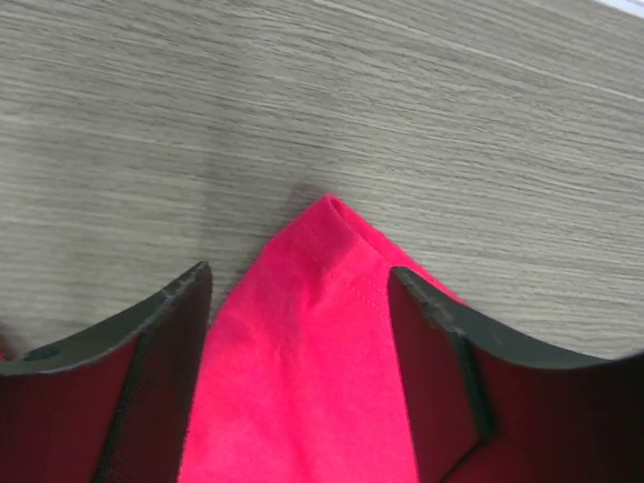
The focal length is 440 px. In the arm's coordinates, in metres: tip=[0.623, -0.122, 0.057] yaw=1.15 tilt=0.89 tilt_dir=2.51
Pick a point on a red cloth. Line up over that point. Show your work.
Red cloth: at (298, 402)
Spot straight below the gripper: (284, 262)
Error right in the image ≈ 0.006 m
Error up in the image ≈ -0.061 m
Image right, in the arm's axes = (cos(yaw), sin(yaw)) = (cos(1.15), sin(1.15)) = (0.408, 0.913)
Image up, in the arm's axes = (-sin(yaw), cos(yaw)) = (-0.913, 0.408)
Move = error right × image right + error up × image up = 0.006 × (0.408, 0.913) + (-0.061) × (-0.913, 0.408) = (0.058, -0.019) m
Goal = tip + move = (0.623, -0.122) + (0.058, -0.019) = (0.681, -0.141) m
Distance to move = √(0.058² + (-0.019)²) = 0.061 m
Lined up to begin with (within 0.02 m)? 0.061 ≥ 0.02, so no
